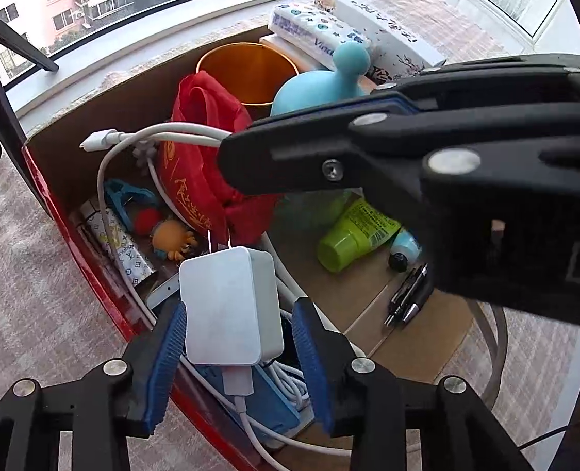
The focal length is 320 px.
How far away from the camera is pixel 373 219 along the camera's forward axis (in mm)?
245

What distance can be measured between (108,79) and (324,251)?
26.6 cm

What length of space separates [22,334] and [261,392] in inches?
6.84

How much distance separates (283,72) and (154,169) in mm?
115

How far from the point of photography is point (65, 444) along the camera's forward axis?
141mm

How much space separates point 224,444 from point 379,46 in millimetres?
264

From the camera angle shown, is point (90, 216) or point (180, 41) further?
point (180, 41)

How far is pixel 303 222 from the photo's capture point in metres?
0.23

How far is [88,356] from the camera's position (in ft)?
0.56

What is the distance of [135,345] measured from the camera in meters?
0.08

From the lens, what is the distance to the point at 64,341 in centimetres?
16.9

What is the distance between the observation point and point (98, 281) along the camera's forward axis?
4.52 inches

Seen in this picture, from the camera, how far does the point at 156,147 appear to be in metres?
0.19

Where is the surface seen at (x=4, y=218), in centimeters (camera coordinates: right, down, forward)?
(-23.1, -1.2, 18.4)

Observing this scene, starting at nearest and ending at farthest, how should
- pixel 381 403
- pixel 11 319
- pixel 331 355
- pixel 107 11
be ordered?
1. pixel 381 403
2. pixel 331 355
3. pixel 11 319
4. pixel 107 11

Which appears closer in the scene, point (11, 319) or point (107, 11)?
point (11, 319)

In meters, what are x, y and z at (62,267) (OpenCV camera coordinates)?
(-0.163, 0.025, 0.187)

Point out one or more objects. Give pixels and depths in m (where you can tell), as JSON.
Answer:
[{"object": "white square charger block", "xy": [226, 303]}, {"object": "red-sided cardboard box", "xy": [79, 208], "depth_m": 0.196}]
